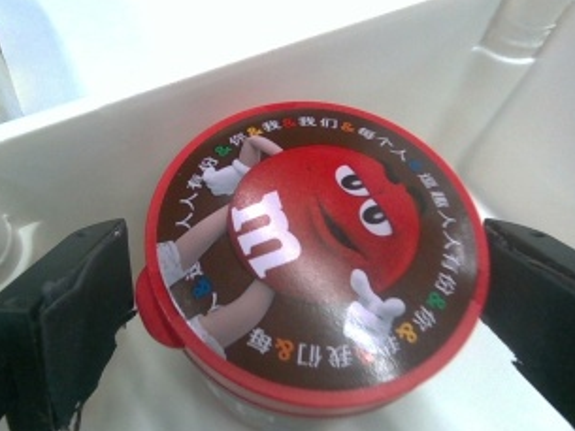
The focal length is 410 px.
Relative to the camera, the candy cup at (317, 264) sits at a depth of 7.1 centimetres.
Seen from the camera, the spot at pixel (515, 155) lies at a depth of 16.1 centimetres.
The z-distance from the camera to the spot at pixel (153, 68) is 20.7 centimetres.
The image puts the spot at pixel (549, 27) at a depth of 13.4 centimetres.
